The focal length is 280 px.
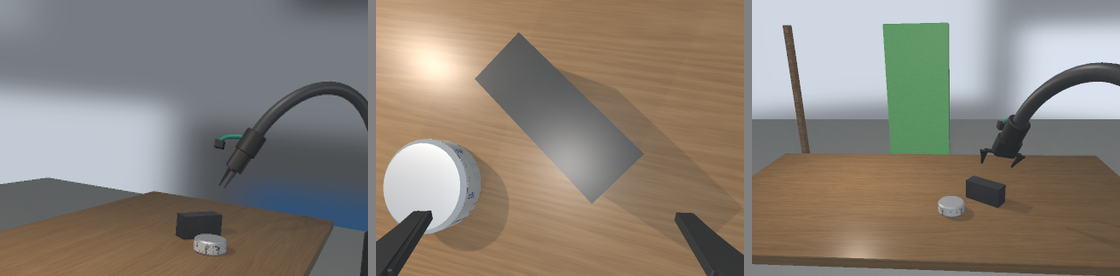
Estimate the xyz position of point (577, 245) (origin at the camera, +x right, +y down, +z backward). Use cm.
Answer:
(1.6, 9.7, -25.2)

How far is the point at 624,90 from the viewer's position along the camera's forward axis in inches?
10.02

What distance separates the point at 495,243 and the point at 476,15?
23.1cm

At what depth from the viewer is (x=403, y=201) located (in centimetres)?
25.0

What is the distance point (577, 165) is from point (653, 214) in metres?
0.10

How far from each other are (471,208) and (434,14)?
0.688 feet

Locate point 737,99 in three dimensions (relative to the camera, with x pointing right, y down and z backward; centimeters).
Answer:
(15.0, -3.3, -23.6)

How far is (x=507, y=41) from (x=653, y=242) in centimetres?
23.4

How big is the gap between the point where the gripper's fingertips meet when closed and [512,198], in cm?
16.7

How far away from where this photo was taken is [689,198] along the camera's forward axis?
237mm

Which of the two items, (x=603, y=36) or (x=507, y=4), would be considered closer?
(x=603, y=36)

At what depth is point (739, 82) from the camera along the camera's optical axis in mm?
237

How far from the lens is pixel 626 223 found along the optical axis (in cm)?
24.6

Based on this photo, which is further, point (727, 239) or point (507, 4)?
point (507, 4)

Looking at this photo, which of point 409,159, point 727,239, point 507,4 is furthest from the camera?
point 507,4

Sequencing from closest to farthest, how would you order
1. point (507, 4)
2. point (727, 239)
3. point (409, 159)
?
point (727, 239) < point (409, 159) < point (507, 4)

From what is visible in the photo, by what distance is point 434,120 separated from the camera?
28.9 cm

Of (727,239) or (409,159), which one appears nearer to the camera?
(727,239)

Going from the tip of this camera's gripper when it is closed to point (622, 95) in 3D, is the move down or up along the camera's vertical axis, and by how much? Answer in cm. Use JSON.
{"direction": "up", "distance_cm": 6.8}

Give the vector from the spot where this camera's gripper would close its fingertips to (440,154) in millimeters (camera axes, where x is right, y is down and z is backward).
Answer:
(-104, -16, -139)

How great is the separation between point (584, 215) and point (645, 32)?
176 mm

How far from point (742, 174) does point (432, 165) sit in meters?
0.27

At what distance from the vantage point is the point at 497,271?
0.867 feet

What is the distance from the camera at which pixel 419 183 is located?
24.8 cm

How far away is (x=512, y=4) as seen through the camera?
0.927 feet

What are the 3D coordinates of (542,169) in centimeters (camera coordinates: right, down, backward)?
(-1.7, 3.0, -26.4)

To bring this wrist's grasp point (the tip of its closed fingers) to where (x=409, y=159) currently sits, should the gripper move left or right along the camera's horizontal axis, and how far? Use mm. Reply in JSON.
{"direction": "left", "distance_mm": 134}
